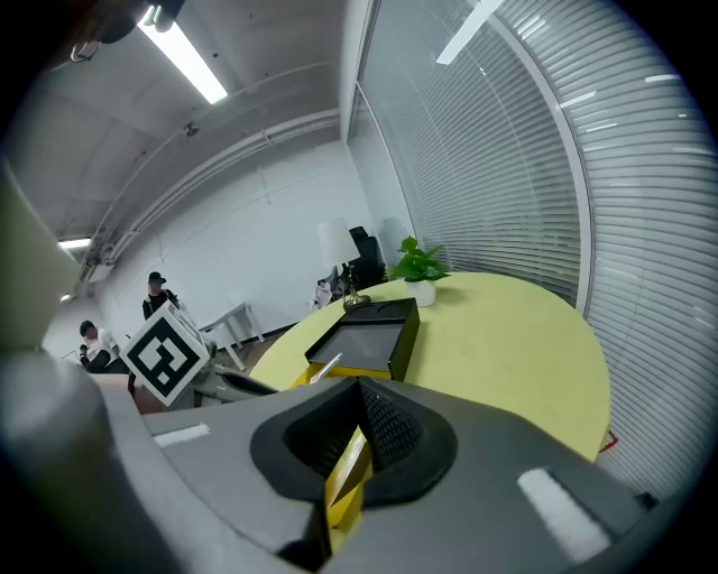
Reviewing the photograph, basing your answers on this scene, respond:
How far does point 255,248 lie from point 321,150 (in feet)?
5.947

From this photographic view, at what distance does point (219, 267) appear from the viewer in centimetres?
232.1

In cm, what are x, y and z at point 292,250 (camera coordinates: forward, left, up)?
(242.8, 101.8, 59.2)

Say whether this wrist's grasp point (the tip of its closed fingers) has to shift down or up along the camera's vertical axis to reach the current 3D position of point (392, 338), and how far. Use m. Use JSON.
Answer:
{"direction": "down", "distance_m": 0.050}

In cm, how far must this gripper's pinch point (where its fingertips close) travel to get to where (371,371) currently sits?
20.0

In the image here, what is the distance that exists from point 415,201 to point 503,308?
3.144 feet

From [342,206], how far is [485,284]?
2292 mm

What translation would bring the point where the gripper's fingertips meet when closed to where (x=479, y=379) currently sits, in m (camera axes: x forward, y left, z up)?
(0.132, -0.216, -0.104)

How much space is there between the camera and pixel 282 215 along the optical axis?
228.9 cm

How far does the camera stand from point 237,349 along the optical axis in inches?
99.54

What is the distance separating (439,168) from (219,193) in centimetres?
313.2

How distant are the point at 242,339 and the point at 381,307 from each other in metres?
3.174

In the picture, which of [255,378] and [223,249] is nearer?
[255,378]

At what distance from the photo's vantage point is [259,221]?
226.2 cm

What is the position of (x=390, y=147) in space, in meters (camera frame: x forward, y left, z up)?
(1.024, -0.232, 1.052)

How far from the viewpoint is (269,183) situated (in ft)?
7.042

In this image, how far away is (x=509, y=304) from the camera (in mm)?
383

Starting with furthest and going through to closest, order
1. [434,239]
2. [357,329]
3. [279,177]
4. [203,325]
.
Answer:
[279,177], [203,325], [434,239], [357,329]

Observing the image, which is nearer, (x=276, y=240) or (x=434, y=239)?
(x=434, y=239)

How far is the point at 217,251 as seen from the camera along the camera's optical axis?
226.1 centimetres

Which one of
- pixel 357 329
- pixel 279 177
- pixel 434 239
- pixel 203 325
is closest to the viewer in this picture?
pixel 357 329

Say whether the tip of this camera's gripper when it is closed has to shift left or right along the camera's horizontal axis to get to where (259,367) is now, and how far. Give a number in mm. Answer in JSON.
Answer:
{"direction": "left", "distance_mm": 332}

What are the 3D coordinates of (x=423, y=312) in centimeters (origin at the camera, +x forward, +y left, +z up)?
(52.4, -20.6, -7.3)

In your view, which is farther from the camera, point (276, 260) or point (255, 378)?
point (276, 260)

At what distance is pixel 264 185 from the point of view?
2.140 metres

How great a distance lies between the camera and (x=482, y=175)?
49.9 cm

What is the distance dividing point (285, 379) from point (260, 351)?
2341 millimetres
